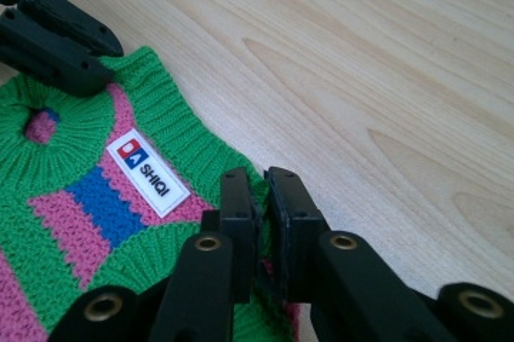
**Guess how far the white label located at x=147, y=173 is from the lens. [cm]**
Around 10.6 cm.

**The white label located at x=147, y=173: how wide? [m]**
Around 0.013 m.

